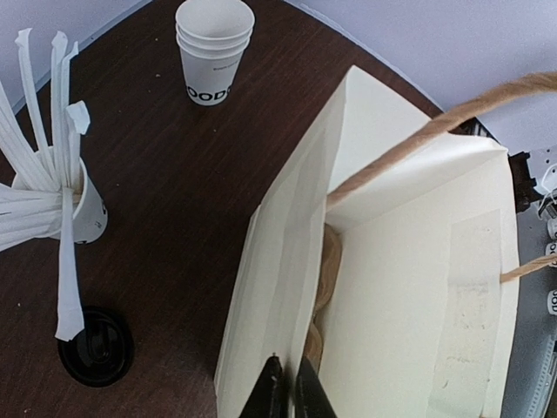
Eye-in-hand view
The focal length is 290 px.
the loose black lid seen at x=96, y=344 camera depth: 26 centimeters
the point at x=122, y=64 camera depth: 37 centimeters
the point at x=485, y=129 camera depth: 57 centimeters
the point at x=238, y=46 camera depth: 29 centimeters
the point at x=208, y=162 camera depth: 37 centimeters
